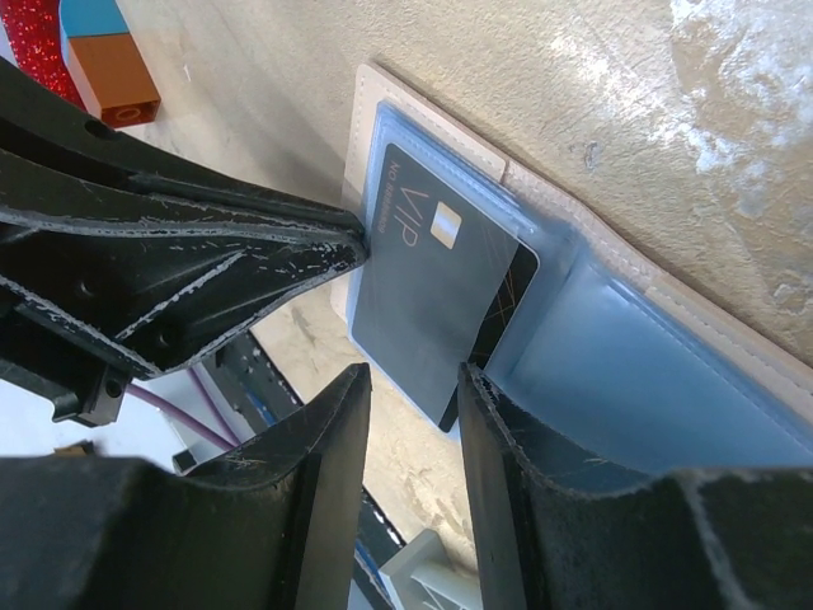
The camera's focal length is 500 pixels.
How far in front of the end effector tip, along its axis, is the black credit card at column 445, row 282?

0.7 inches more.

